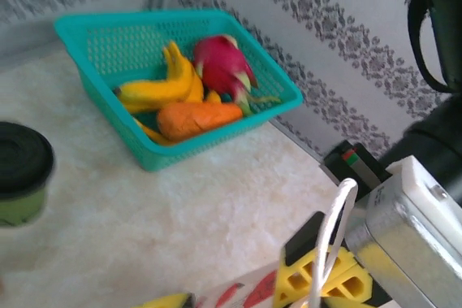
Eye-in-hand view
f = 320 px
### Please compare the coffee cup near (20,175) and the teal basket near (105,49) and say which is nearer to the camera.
The coffee cup is nearer.

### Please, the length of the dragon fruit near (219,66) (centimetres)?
Estimated 16.1 centimetres.

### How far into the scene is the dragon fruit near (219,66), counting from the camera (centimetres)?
That's 58.3 centimetres.

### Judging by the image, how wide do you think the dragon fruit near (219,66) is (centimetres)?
roughly 9.1 centimetres

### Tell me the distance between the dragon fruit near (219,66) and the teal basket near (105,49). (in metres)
roughly 0.190 metres

